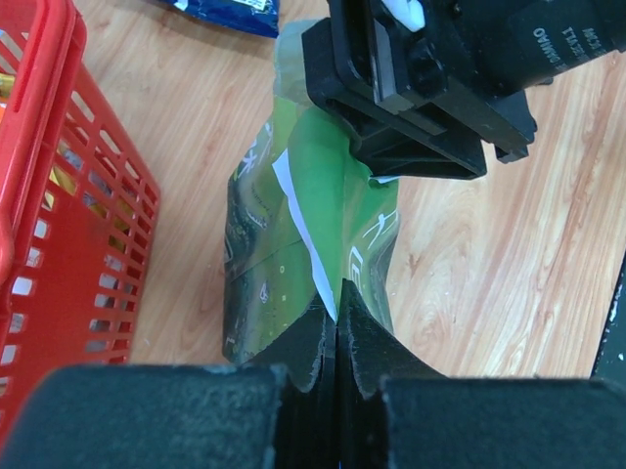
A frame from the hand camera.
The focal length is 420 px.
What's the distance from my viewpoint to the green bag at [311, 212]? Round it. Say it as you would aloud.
thirteen centimetres

